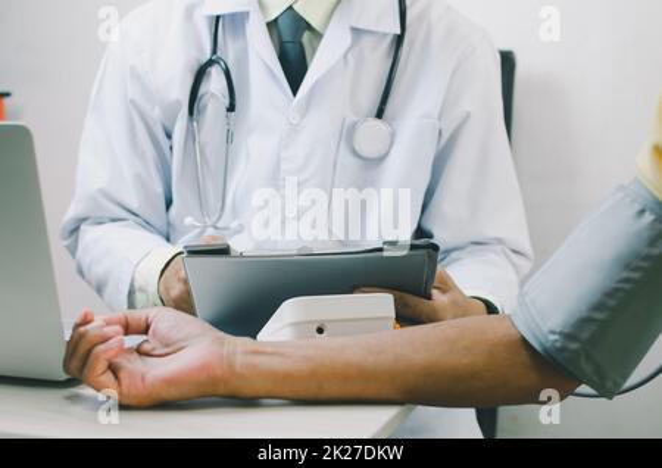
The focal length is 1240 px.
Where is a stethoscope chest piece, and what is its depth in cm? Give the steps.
Position in the image: (372, 139)
Endpoints: (368, 159), (378, 119)
Apparent size = √((378 - 368)² + (159 - 119)²) = 41 px
Actual size ≈ 4.5 cm
Depth = focal length × actual size / apparent size = 1240 × 4.5 / 41 = 136.1 cm
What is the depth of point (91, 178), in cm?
139.1
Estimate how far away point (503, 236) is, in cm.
134.8
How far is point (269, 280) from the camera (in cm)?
99.1
